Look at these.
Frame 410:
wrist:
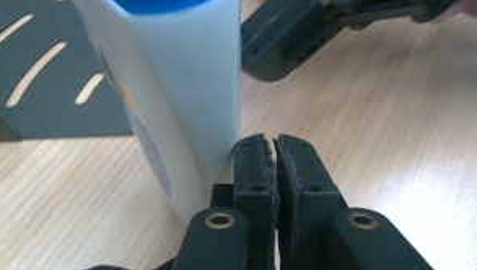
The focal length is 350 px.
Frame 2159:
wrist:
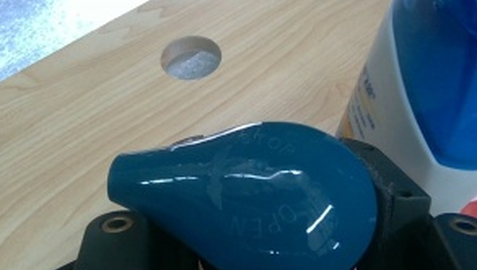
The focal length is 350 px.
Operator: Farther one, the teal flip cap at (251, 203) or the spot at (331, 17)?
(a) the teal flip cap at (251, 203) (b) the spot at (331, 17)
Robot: b
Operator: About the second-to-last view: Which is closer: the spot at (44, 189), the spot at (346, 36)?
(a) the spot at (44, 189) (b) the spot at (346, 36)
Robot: a
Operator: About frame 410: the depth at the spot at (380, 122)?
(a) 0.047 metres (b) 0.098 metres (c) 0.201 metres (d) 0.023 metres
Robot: c
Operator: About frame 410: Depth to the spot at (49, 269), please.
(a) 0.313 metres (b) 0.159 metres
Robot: b
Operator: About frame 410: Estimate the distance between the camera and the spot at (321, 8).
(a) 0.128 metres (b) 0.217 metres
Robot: a
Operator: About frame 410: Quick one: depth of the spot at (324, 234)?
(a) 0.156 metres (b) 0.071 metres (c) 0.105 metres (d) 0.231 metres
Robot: b
